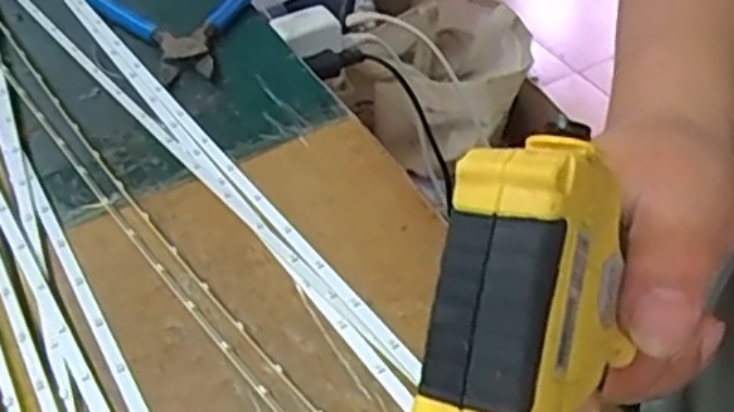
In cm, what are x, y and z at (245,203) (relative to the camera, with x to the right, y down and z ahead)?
(-5.3, -0.1, 37.2)

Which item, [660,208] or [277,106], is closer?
[660,208]

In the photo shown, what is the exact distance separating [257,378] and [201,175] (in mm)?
115

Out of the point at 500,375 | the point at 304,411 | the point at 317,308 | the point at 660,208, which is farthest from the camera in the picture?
the point at 317,308

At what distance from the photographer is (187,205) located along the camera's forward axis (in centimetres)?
37.8

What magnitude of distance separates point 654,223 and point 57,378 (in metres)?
0.214

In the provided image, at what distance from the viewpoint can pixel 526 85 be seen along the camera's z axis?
856mm

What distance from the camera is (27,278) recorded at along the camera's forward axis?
13.32 inches

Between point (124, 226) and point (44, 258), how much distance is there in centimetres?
3.5

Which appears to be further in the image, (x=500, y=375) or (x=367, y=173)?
(x=367, y=173)

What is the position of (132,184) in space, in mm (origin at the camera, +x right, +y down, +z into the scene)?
(-109, -10, 393)

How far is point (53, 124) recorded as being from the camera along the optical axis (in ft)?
1.344

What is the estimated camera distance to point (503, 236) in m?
0.188

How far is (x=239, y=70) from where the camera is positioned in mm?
449

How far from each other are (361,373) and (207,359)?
0.058 metres

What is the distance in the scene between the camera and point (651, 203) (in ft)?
0.770

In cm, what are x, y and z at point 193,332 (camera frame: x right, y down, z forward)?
(-6.7, 4.9, 32.6)

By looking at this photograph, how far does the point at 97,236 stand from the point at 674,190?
0.242 m

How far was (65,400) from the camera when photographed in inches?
11.84

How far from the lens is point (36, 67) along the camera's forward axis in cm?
44.6

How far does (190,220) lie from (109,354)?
0.074m

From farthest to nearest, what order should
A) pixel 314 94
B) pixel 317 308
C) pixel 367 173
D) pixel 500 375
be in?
pixel 314 94
pixel 367 173
pixel 317 308
pixel 500 375

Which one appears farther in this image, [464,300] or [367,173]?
[367,173]
